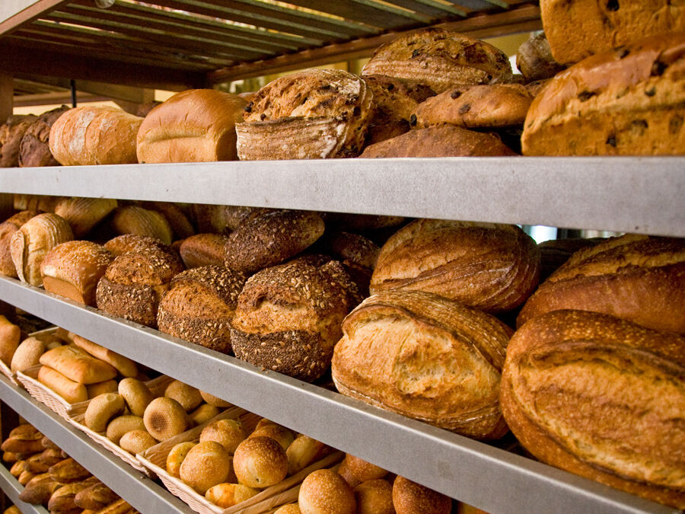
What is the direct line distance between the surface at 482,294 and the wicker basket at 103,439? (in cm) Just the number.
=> 98
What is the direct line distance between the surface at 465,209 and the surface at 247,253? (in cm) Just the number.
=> 66
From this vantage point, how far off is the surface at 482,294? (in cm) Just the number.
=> 141
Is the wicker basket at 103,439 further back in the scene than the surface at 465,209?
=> yes
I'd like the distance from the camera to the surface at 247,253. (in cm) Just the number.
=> 171
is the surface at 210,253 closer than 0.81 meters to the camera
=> no
